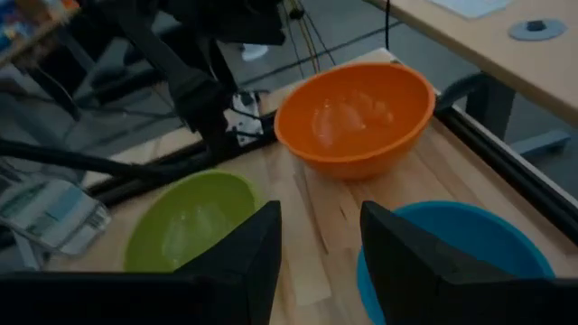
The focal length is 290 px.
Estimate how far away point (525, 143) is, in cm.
113.6
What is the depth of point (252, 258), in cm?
6.5
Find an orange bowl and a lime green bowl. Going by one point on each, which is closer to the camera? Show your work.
Orange bowl: pixel (352, 118), depth ≈ 51.3 cm
Lime green bowl: pixel (209, 201), depth ≈ 44.7 cm
Comparison: 44.7 < 51.3
Answer: lime green bowl
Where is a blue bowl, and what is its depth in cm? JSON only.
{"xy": [476, 231], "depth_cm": 28.7}
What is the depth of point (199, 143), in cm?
62.0
